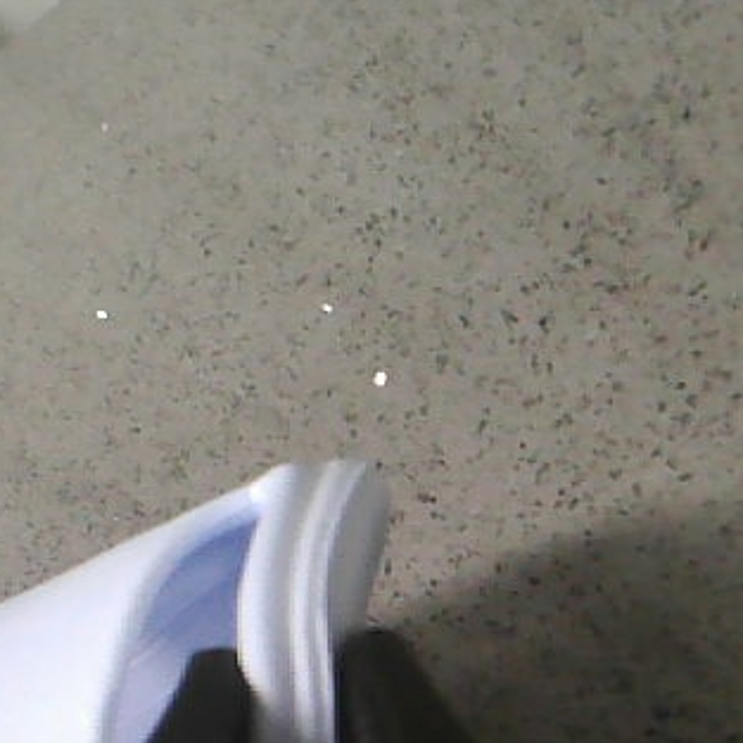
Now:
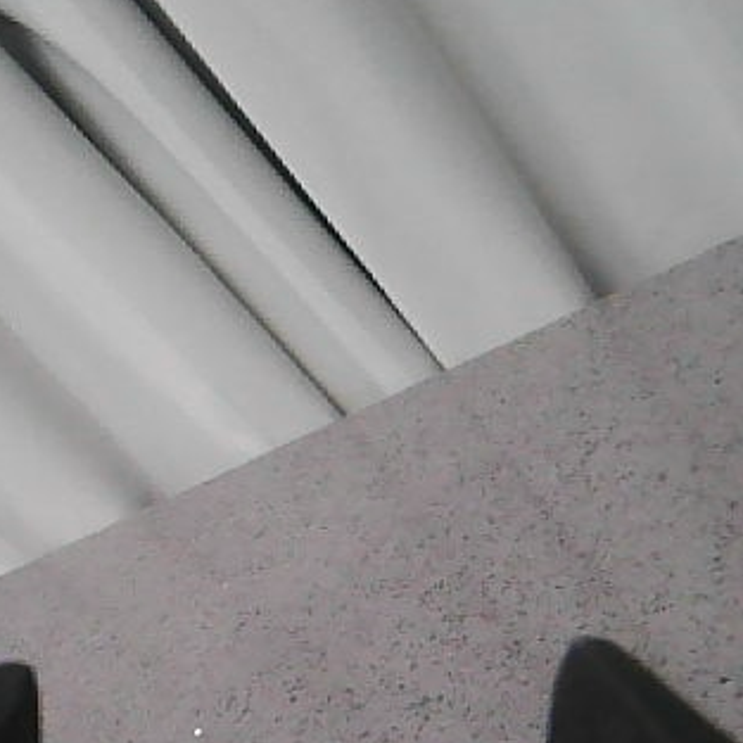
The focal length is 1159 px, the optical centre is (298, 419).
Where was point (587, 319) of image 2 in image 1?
out of view
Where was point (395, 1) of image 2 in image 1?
out of view
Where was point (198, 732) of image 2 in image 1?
[101, 314]
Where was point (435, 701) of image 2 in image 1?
[382, 220]
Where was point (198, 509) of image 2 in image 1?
[59, 36]
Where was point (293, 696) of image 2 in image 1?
[206, 249]
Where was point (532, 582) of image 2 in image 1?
[498, 27]
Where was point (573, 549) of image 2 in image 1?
out of view
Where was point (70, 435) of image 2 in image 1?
out of view
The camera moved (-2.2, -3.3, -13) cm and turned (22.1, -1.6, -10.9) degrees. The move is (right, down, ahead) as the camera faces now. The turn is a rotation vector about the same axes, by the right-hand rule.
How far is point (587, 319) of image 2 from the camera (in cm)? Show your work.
In image 1: out of view, so can't triangulate
Depth ≈ 61.6 cm
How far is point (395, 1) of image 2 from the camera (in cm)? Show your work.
In image 1: out of view, so can't triangulate
Depth ≈ 57.4 cm
